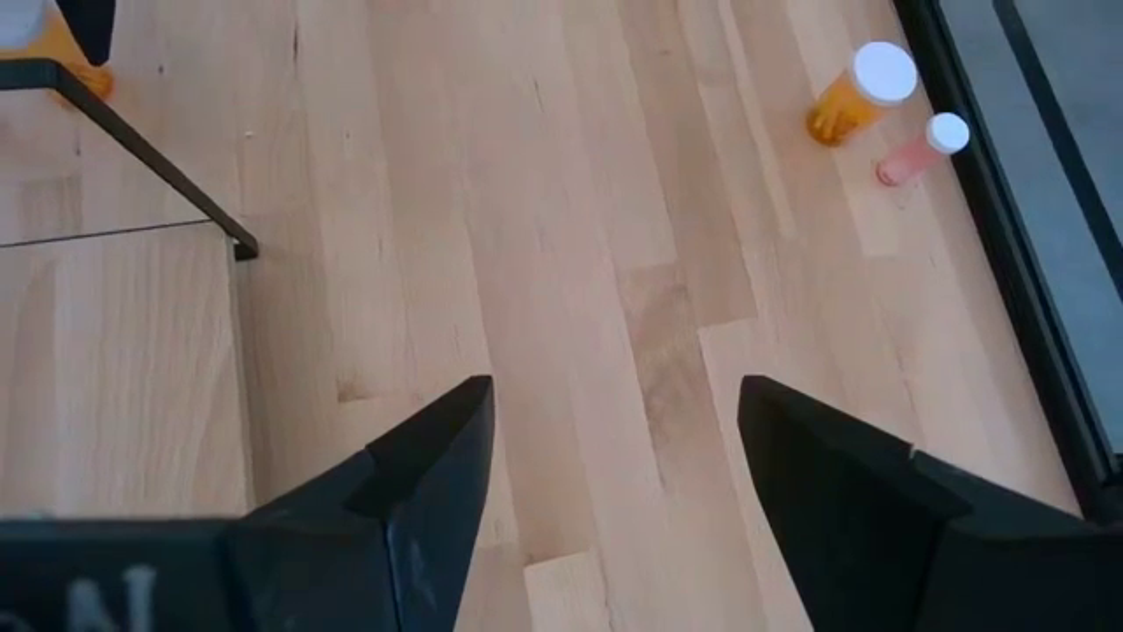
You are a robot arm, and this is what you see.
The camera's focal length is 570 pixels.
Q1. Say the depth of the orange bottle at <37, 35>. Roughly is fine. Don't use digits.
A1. thirty-two centimetres

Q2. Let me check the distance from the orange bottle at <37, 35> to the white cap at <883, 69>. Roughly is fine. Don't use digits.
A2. fifty-two centimetres

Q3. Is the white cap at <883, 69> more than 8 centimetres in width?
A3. no

